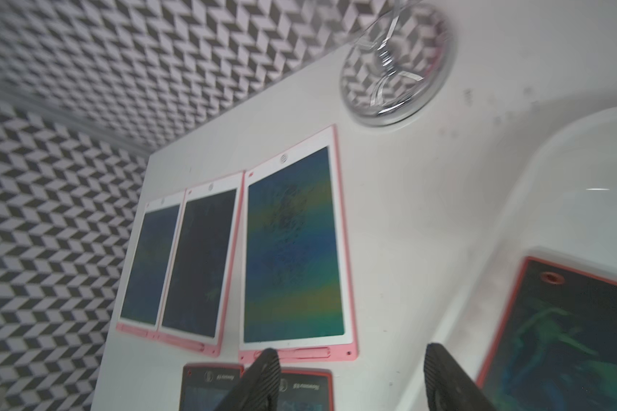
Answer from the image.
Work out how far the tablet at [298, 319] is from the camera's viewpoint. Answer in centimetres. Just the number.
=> 27.8
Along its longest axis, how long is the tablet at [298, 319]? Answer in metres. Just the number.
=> 0.254
